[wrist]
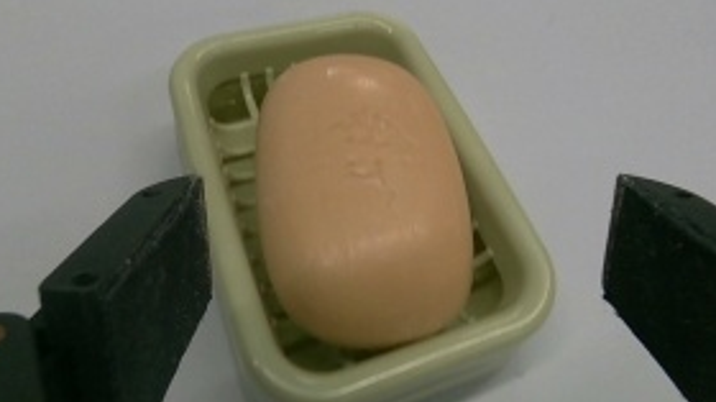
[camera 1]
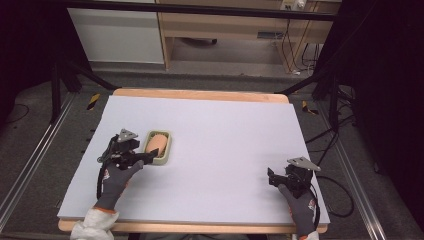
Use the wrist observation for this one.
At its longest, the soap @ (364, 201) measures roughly 83 mm.
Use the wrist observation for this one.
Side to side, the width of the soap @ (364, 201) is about 54 mm.
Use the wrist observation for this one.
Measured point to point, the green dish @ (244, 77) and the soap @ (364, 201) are 75 mm apart.
